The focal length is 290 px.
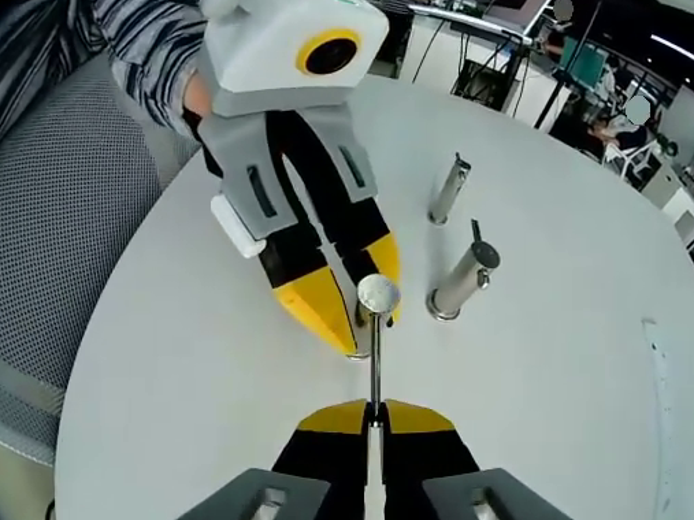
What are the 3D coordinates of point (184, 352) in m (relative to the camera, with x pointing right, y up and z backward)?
(-0.105, -0.057, -0.157)

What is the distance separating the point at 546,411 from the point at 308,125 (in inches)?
9.80

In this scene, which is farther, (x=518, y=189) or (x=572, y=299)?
(x=518, y=189)

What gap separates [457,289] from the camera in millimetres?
166

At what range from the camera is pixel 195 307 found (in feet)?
0.58

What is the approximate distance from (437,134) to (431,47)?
1.73m

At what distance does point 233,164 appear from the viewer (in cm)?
11.4

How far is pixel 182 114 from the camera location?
5.08 inches

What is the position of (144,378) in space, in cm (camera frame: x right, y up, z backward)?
(-13.2, -7.4, -14.1)

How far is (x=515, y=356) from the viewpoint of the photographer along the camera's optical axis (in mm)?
181

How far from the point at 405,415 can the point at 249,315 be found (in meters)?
0.12

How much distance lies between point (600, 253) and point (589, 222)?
0.203 ft

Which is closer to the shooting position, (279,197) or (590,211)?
(279,197)

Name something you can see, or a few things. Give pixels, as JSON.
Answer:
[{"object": "cotter pin", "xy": [373, 356]}]

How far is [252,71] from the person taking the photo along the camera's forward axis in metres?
0.09

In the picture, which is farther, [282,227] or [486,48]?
[486,48]

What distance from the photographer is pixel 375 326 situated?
12.5cm

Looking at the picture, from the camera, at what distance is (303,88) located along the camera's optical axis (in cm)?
11.3
